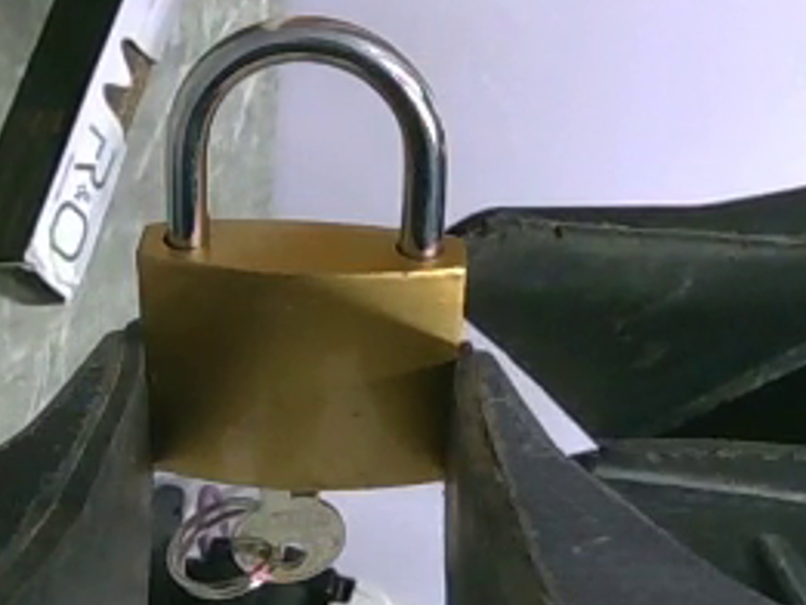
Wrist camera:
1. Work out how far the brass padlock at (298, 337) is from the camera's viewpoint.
13.6 centimeters.
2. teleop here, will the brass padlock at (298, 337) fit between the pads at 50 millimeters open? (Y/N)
Y
